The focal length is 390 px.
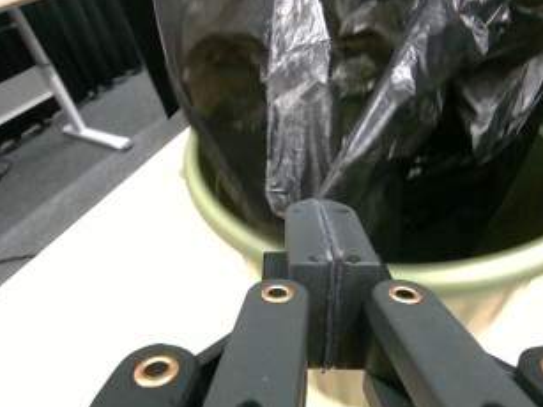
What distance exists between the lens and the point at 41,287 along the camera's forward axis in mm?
420

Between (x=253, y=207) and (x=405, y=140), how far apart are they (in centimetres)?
7.5

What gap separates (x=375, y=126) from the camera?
12.9 cm

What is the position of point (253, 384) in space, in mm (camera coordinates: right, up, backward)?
(-2, -24, -50)

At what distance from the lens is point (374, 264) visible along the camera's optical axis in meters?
0.077

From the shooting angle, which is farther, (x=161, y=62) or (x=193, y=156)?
(x=161, y=62)

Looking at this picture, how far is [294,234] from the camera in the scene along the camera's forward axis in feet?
0.297

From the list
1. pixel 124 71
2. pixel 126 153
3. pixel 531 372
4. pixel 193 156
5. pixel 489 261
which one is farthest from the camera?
pixel 124 71

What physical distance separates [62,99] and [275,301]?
7.233 ft

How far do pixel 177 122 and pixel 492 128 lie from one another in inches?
78.05

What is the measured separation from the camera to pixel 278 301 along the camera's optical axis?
0.068m

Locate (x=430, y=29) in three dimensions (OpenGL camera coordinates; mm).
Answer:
(59, 65, -141)

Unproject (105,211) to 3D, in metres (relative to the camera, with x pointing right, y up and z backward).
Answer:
(-0.214, -0.010, -0.500)

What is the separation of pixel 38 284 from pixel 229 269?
0.704 ft

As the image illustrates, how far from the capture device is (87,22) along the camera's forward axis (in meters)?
2.251

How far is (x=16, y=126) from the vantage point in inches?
83.97

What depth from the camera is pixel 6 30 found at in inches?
72.03

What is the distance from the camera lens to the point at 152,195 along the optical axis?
509mm

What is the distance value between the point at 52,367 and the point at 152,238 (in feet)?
0.523

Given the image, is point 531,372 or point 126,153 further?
point 126,153

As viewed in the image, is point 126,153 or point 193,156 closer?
point 193,156

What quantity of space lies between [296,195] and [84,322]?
0.320 meters

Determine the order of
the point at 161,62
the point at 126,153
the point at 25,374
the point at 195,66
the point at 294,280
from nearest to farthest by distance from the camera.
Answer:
1. the point at 294,280
2. the point at 195,66
3. the point at 25,374
4. the point at 161,62
5. the point at 126,153
